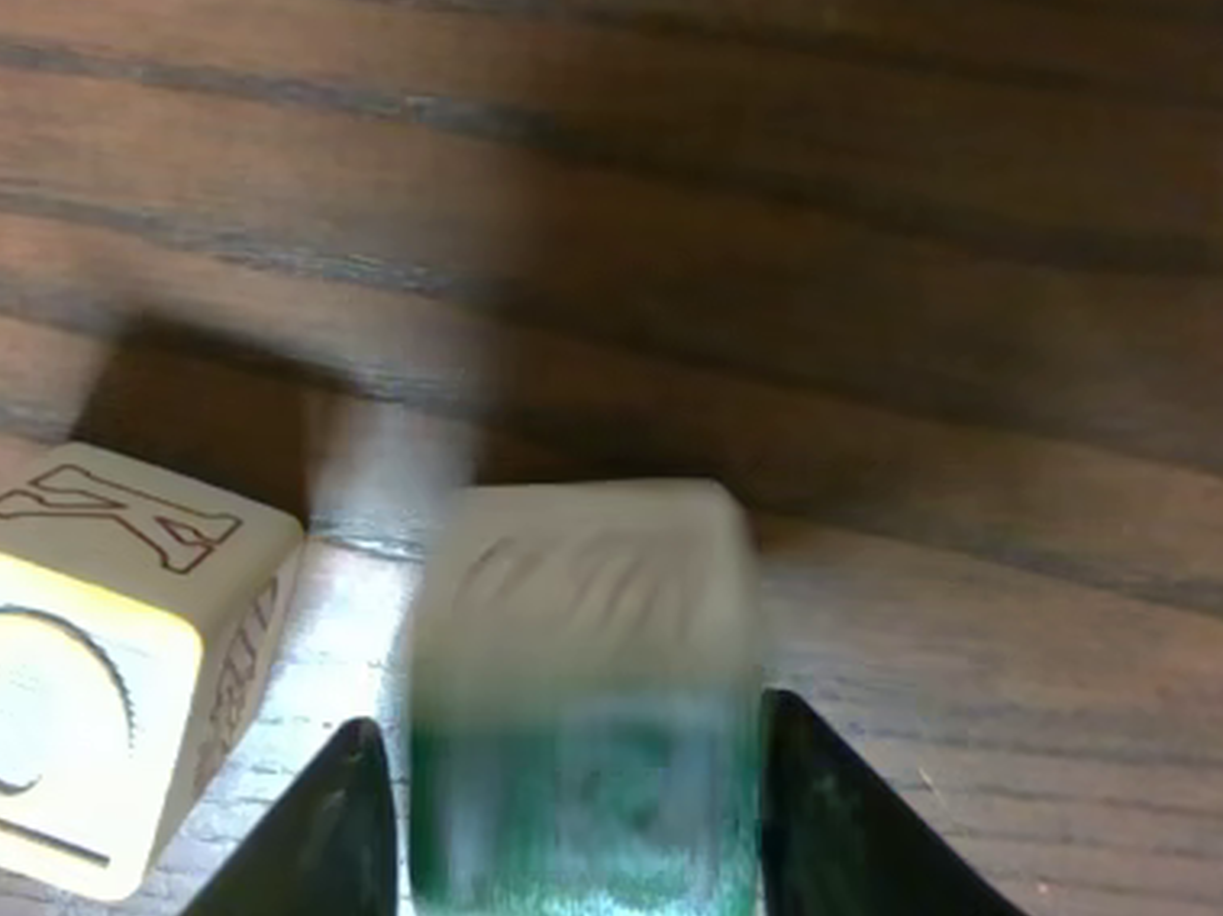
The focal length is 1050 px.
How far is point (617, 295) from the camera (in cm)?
11.0
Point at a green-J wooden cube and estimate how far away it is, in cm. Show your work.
Position in the image: (588, 630)
Edge pixels: (411, 705), (756, 715)
Span in pixels = sqrt((756 - 411)^2 + (715 - 705)^2) = 345 px
True span ≈ 2.9 cm
Depth = focal length * true span / span in pixels = 1050 * 2.9 / 345 = 8.8 cm
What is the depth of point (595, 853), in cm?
8.7
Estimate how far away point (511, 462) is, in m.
0.115
